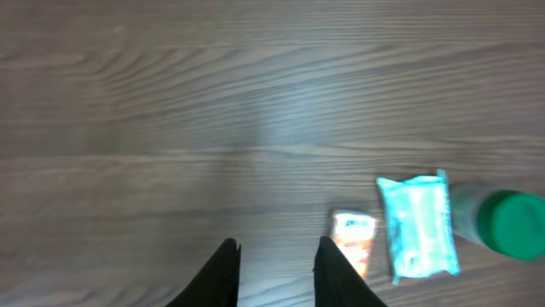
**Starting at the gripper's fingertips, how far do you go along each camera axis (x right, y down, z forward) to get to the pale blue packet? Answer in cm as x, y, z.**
(17.9, 8.2, 23.3)

